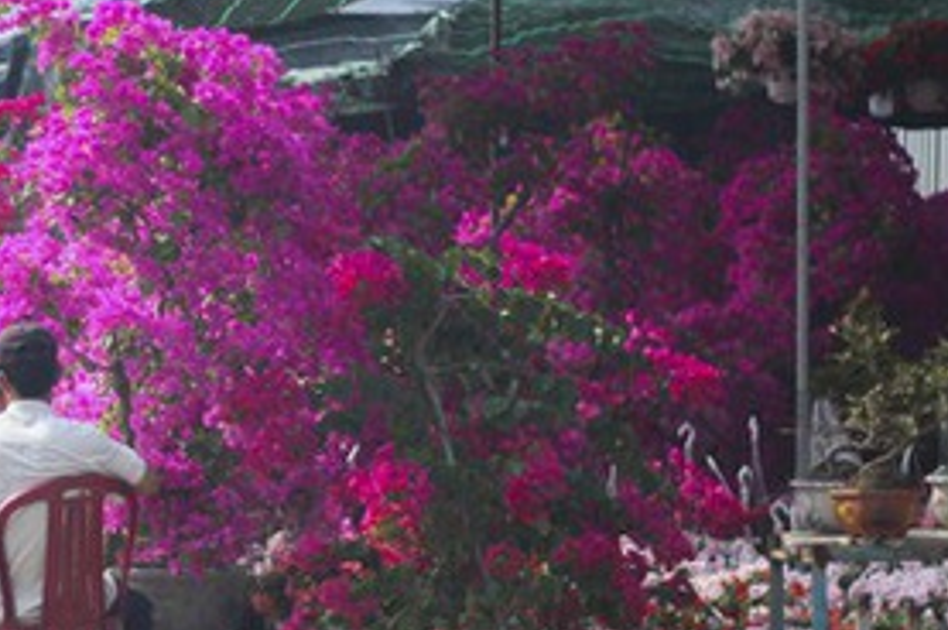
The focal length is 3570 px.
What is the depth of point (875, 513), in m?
10.539
